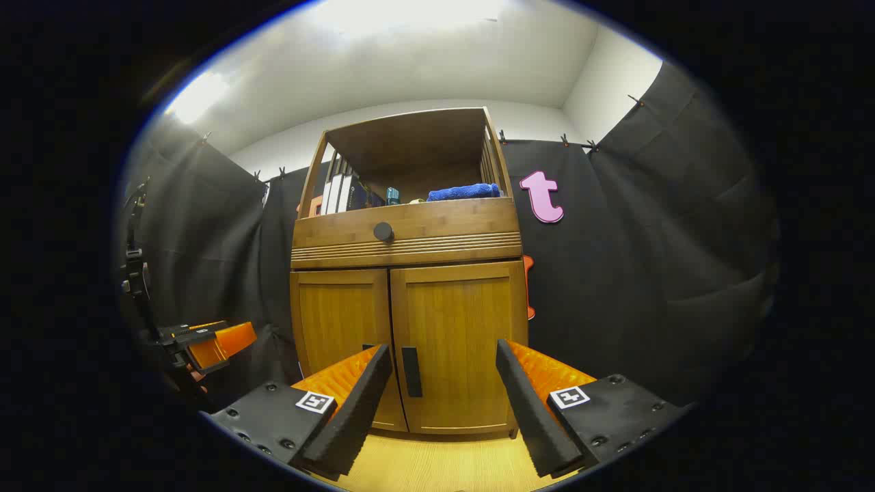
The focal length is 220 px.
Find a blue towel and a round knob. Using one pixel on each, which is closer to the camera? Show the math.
Blue towel: at (481, 190), depth ≈ 49.9 cm
Round knob: at (384, 233), depth ≈ 42.7 cm
Depths: 42.7 < 49.9
Answer: round knob
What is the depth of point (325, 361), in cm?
41.5
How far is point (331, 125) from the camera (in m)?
1.785
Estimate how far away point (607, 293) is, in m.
0.784
